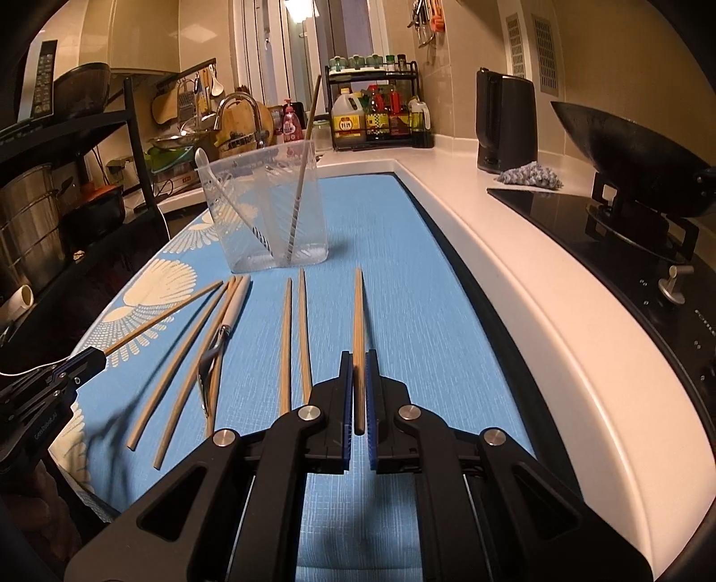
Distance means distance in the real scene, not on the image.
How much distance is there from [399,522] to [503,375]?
129 mm

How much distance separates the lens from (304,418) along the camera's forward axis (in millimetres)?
72

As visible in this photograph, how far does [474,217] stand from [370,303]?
0.162m

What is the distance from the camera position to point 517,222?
284mm

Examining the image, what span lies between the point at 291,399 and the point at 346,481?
0.243 ft

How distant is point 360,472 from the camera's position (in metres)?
0.137

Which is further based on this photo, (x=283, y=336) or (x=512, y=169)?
(x=512, y=169)

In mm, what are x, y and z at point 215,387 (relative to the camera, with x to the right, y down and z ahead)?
(-114, 76, 190)

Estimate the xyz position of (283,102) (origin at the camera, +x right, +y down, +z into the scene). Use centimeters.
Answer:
(-38.6, -97.9, 113.2)

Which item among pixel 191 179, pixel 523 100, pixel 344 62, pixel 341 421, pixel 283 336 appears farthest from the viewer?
pixel 191 179

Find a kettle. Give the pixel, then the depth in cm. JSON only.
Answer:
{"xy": [505, 121], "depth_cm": 44.0}

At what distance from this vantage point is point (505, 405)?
0.522ft

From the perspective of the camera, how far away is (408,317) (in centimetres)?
24.7

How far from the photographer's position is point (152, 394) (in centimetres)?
18.1

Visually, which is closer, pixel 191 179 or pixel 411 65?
pixel 411 65

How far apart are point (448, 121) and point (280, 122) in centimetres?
80.6

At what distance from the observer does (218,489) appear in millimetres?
43

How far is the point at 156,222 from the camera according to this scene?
0.737m
